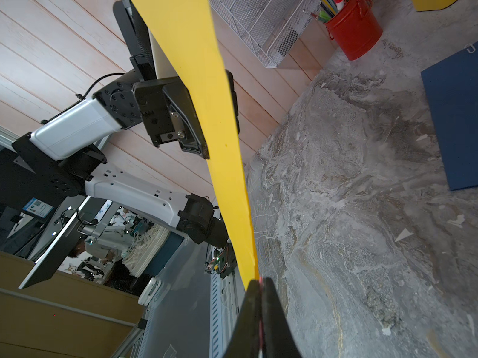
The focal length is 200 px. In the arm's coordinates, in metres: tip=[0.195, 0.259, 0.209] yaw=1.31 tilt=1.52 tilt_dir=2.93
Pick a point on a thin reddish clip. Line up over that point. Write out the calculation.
Thin reddish clip: at (261, 322)
Going straight down, the gripper lands: below the picture
Gap right in the picture ≈ 0.010 m
Gap up in the picture ≈ -0.020 m, ignoring height (the point only appears above the landing spot because of the viewpoint)
Picture right, in the arm's axes = (cos(yaw), sin(yaw)) = (cos(1.31), sin(1.31)) = (0.258, 0.966)
Picture up, in the arm's axes = (-sin(yaw), cos(yaw)) = (-0.966, 0.258)
Move = gap right · picture right + gap up · picture up = 0.010 · (0.258, 0.966) + (-0.020) · (-0.966, 0.258) = (0.022, 0.004) m
Target = tip + move = (0.195, 0.259) + (0.022, 0.004) = (0.217, 0.263) m
Distance to move = √(0.022² + 0.004²) = 0.022 m
Lined up before the move (within 0.02 m)? 0.022 ≥ 0.02, so no
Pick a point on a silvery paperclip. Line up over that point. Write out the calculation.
Silvery paperclip: at (470, 48)
Going straight down, the gripper lands: below the picture
Gap right in the picture ≈ 0.279 m
Gap up in the picture ≈ 0.284 m
Picture right, in the arm's axes = (cos(yaw), sin(yaw)) = (cos(1.31), sin(1.31)) = (0.258, 0.966)
Picture up, in the arm's axes = (-sin(yaw), cos(yaw)) = (-0.966, 0.258)
Move = gap right · picture right + gap up · picture up = 0.279 · (0.258, 0.966) + 0.284 · (-0.966, 0.258) = (-0.202, 0.343) m
Target = tip + move = (0.195, 0.259) + (-0.202, 0.343) = (-0.007, 0.602) m
Distance to move = √((-0.202)² + 0.343²) = 0.398 m
Lined up before the move (within 0.02 m)? 0.398 ≥ 0.02, so no
